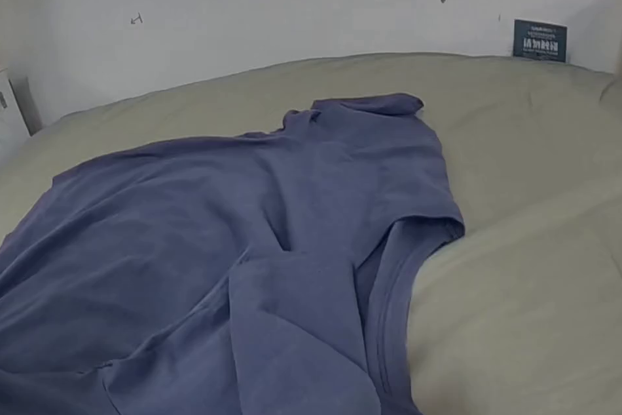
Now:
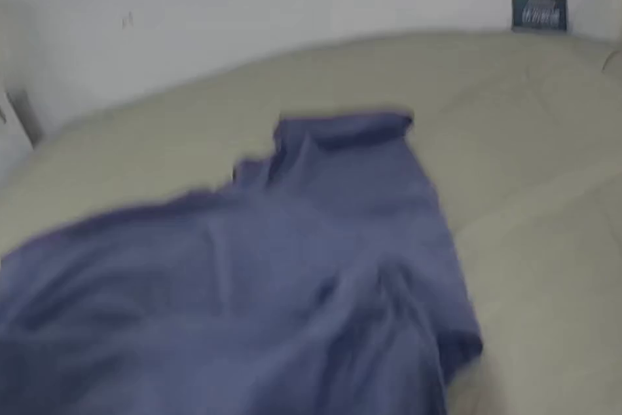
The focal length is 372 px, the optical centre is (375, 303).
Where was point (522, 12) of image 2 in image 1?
[523, 41]
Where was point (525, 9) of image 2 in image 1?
[526, 39]
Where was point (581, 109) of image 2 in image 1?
[579, 135]
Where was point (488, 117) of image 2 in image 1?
[492, 137]
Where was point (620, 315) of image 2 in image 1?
[617, 319]
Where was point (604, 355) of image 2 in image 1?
[603, 354]
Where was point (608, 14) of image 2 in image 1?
[606, 47]
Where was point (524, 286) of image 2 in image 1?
[529, 290]
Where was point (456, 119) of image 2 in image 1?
[462, 137]
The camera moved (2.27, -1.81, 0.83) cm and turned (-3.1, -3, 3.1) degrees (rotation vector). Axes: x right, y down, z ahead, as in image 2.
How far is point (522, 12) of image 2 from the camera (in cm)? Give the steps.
Same point in image 1: (523, 41)
Lens distortion: too large to triangulate
Estimated depth ~ 81.7 cm
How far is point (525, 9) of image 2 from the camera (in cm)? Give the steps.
Same point in image 1: (526, 39)
Lens distortion: too large to triangulate
Estimated depth ~ 80.9 cm
